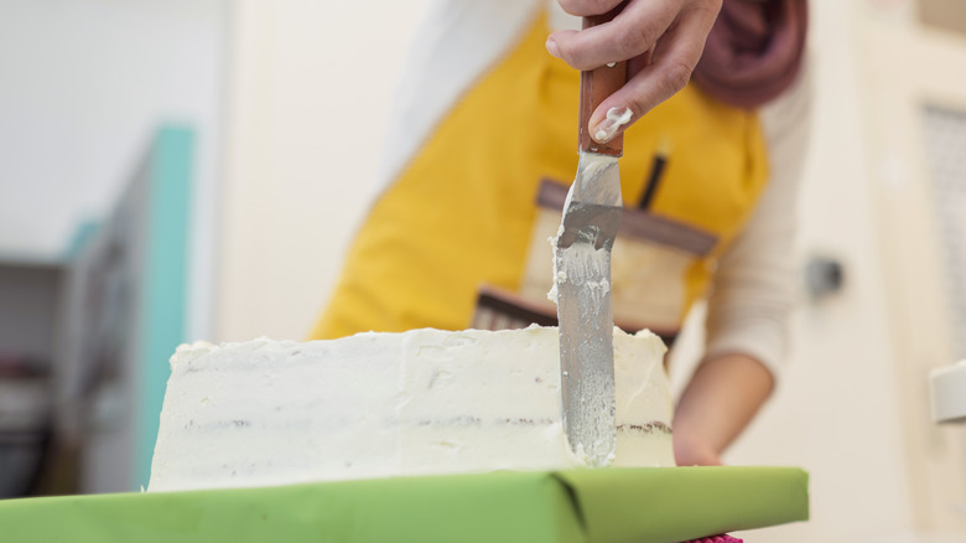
[request] Depth comparison between the yellow apron near [517, 201] and the offset spatula near [591, 279]: which is farther?
[reply] The yellow apron
[request] Quick question, how long is the cake near [390, 408]? Spell it out.
[reply] Eleven inches
[request] More than 2.4 inches wide: is that true of the offset spatula near [591, 279]?
[reply] Nope
